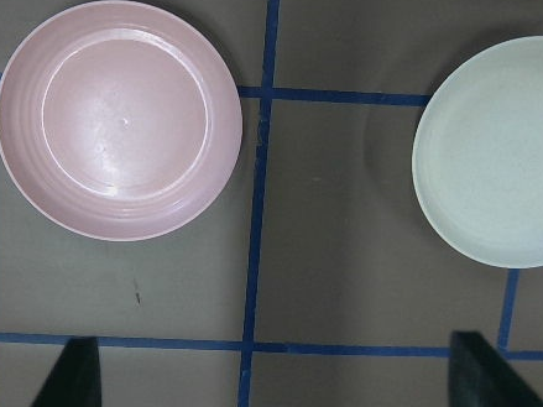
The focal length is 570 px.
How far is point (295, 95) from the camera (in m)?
0.49
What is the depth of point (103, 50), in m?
0.48
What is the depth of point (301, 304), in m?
0.53
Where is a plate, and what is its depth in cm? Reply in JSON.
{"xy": [515, 151], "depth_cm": 50.2}
